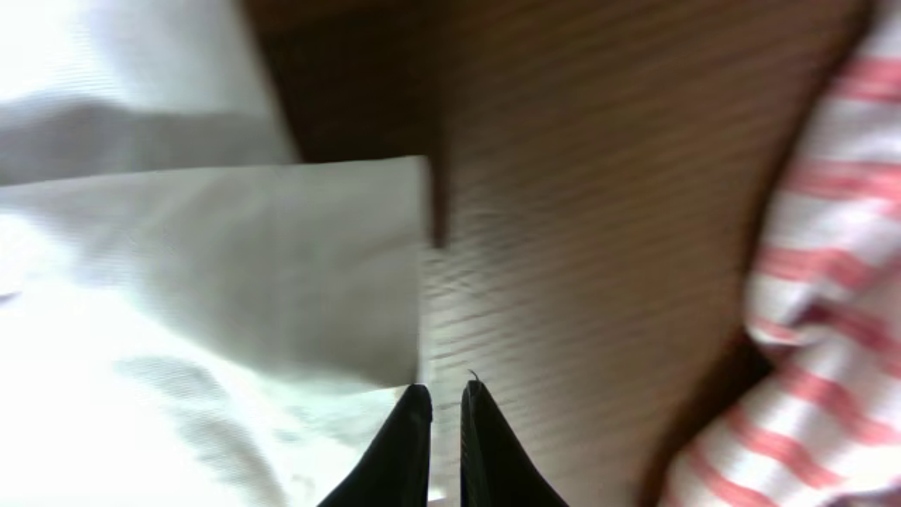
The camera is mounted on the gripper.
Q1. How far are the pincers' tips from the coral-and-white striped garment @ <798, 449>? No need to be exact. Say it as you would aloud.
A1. one hundred twelve millimetres

